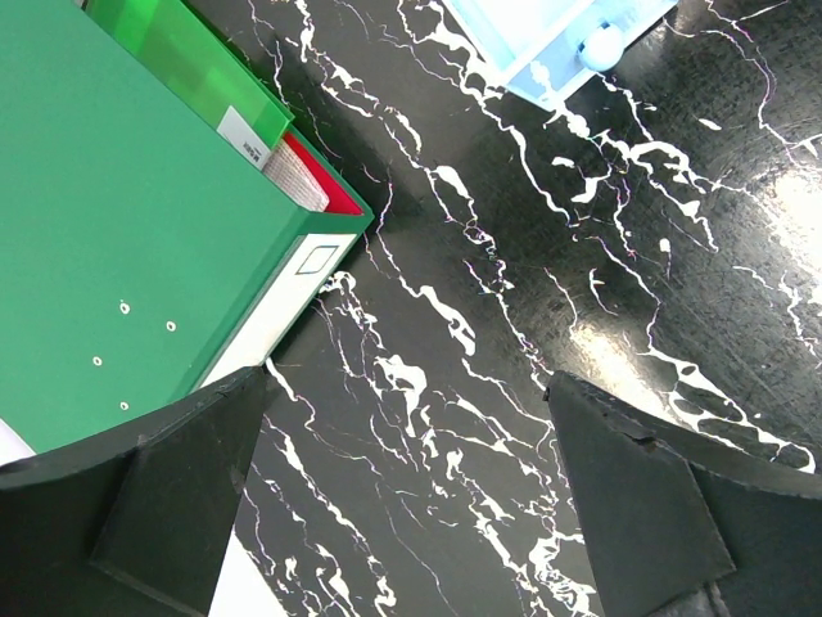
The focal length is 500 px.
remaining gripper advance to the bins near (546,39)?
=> Measured along the approach axis, the fingertips are short of the bins near (546,39) by 12.1 cm.
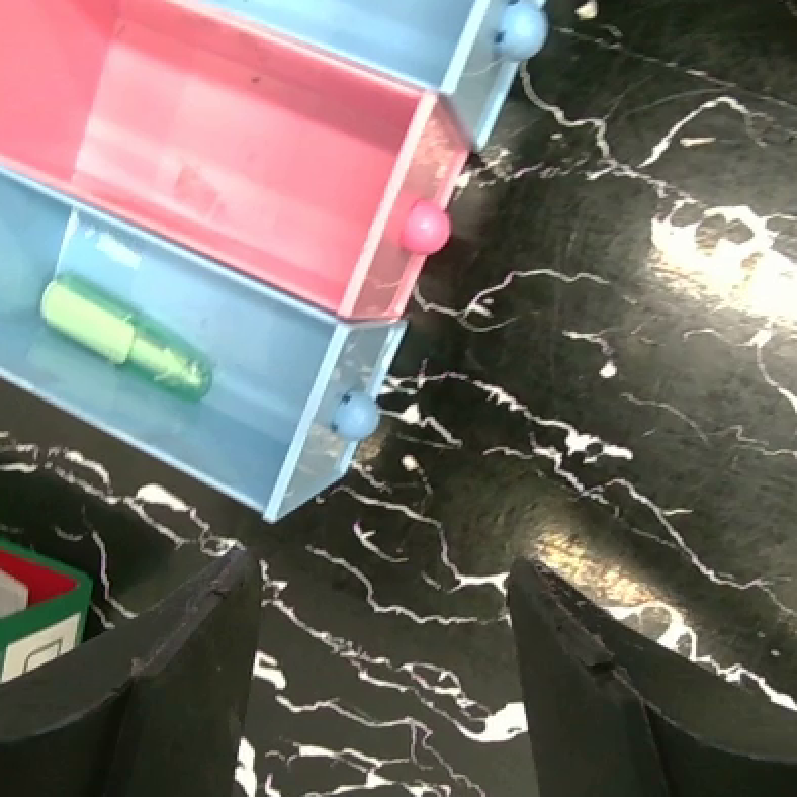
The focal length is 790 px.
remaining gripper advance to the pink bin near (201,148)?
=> Measured along the approach axis, the fingertips are short of the pink bin near (201,148) by 24.0 cm.
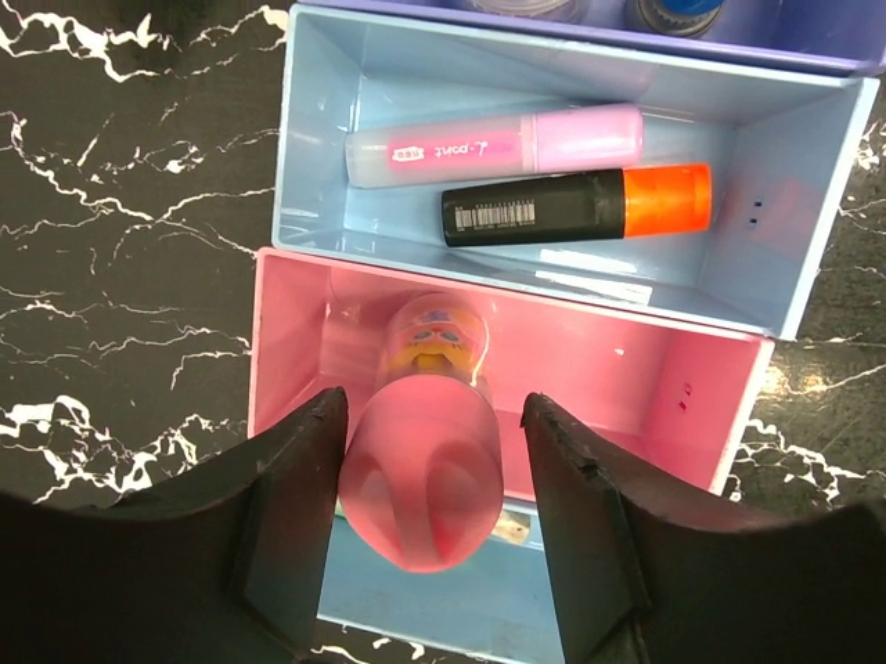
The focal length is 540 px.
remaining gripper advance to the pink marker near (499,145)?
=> Measured along the approach axis, the fingertips are short of the pink marker near (499,145) by 11.1 cm.
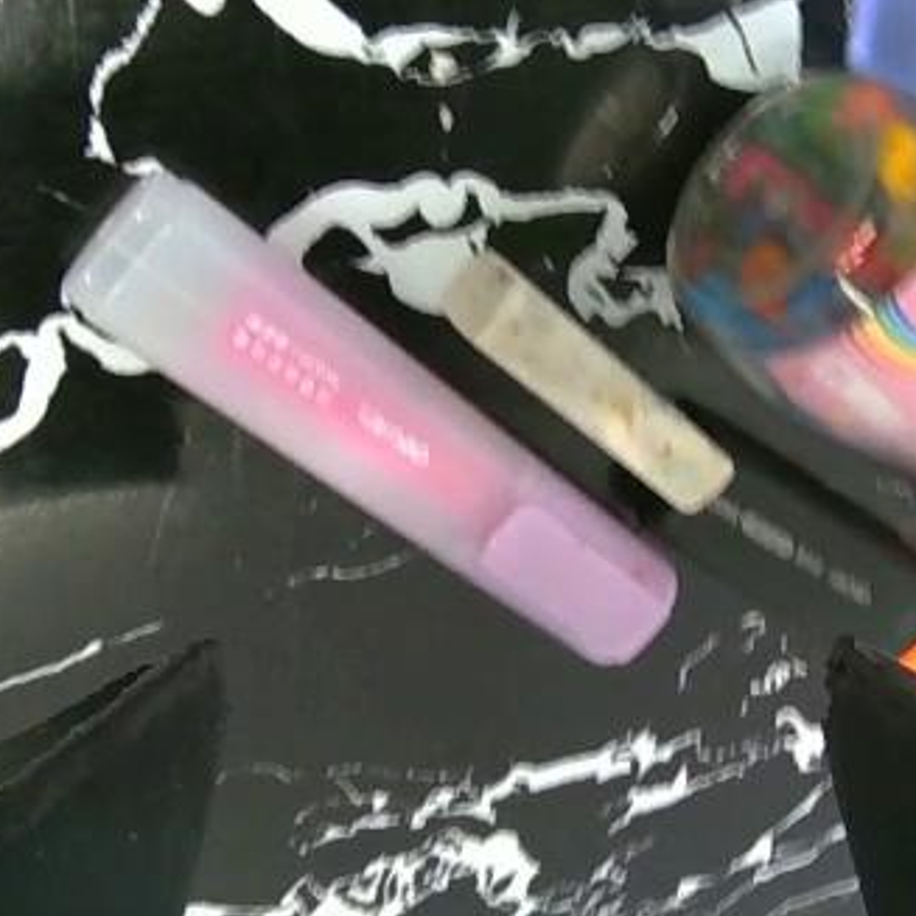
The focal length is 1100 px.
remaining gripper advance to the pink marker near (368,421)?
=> Measured along the approach axis, the fingertips are short of the pink marker near (368,421) by 3.7 cm.
